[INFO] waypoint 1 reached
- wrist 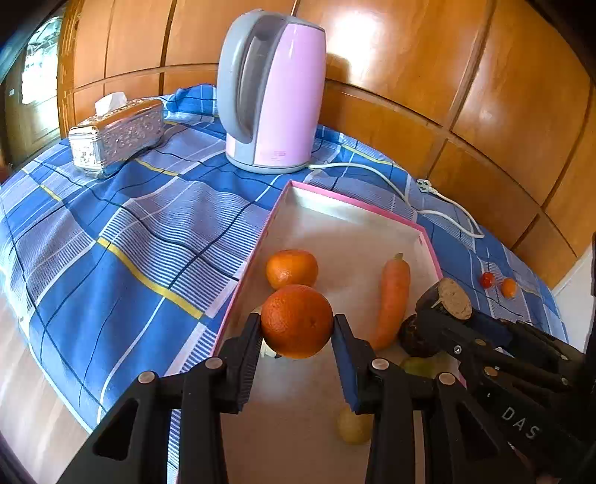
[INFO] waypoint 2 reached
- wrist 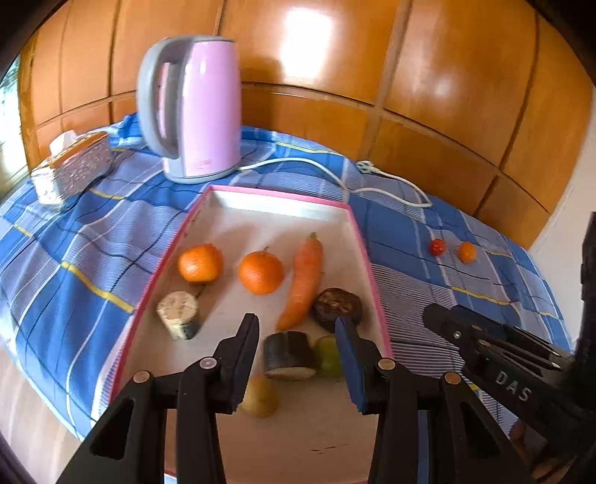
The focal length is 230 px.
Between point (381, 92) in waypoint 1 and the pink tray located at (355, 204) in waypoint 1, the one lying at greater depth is point (381, 92) in waypoint 1.
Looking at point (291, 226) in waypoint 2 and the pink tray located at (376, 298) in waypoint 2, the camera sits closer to the pink tray located at (376, 298) in waypoint 2.
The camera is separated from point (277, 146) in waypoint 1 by 288 millimetres.
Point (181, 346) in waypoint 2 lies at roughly 151 millimetres from the camera.
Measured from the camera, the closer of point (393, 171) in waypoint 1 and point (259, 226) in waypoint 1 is point (259, 226) in waypoint 1.
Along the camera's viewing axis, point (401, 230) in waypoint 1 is 268 millimetres out.
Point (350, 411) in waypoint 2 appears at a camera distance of 138 millimetres.
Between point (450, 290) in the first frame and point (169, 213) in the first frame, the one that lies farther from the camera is point (169, 213) in the first frame.
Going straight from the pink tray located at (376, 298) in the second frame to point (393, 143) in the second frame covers 420 millimetres.
